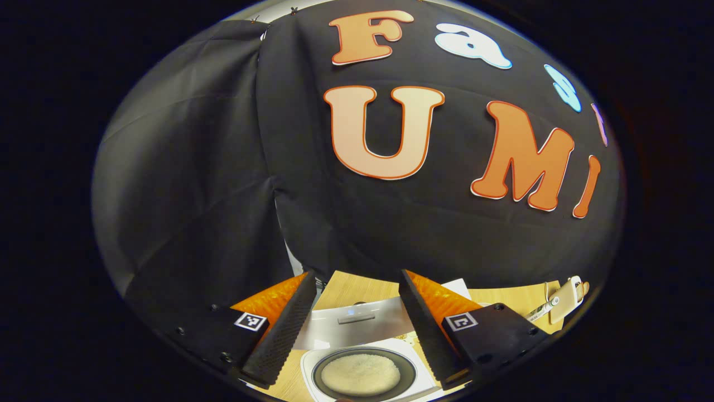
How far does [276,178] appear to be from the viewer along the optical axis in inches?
25.32

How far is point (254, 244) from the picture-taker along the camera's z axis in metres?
0.60

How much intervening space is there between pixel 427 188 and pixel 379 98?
0.29 metres

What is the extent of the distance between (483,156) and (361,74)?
0.38 meters

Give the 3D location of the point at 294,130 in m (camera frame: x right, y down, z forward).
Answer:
(-0.212, -0.266, 0.532)

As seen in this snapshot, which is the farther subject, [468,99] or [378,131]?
[378,131]

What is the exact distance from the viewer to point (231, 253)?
19.18 inches

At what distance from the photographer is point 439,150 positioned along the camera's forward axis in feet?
1.23

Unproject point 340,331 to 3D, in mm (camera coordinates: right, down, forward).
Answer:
(-14, 124, 111)

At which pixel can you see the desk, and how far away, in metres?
(348, 289), 0.523 metres

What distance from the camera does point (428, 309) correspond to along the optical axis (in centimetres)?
8.0

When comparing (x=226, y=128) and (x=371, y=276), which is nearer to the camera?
(x=226, y=128)

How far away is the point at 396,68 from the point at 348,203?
47.0 centimetres

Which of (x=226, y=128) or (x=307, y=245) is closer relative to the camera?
(x=226, y=128)

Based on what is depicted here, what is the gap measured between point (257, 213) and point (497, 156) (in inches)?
30.94

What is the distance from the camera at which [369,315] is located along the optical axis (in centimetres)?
12.2

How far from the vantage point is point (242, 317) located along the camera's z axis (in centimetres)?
5.7

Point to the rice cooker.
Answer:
(368, 373)

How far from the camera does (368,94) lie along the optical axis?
14.75 inches
